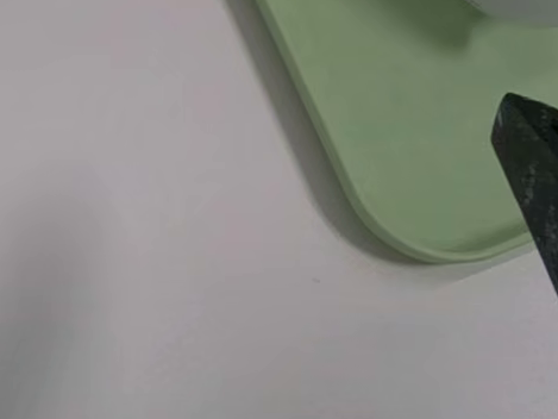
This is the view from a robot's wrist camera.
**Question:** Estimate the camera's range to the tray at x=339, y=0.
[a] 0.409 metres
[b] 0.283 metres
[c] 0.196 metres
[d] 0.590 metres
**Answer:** [b]

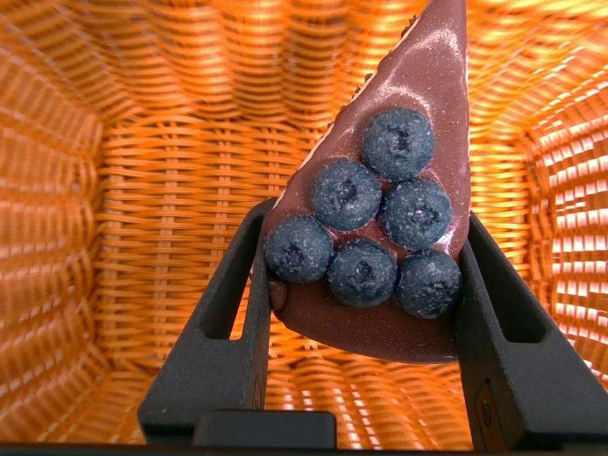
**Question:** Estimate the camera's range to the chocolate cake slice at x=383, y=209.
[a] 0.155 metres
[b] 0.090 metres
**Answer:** [b]

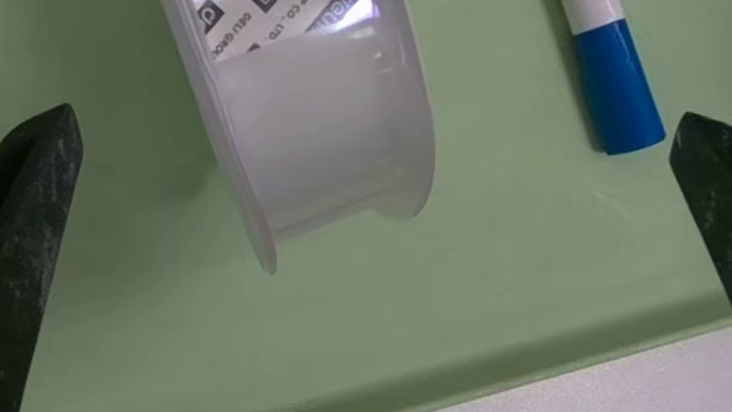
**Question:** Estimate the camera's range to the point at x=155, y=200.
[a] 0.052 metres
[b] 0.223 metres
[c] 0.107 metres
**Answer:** [b]

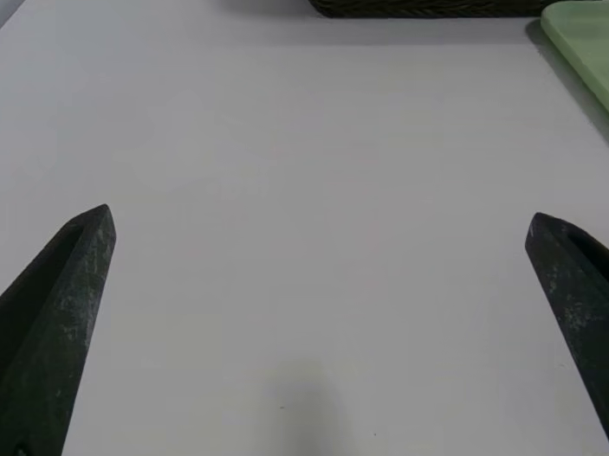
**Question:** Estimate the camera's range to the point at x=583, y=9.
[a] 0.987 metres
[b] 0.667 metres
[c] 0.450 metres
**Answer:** [c]

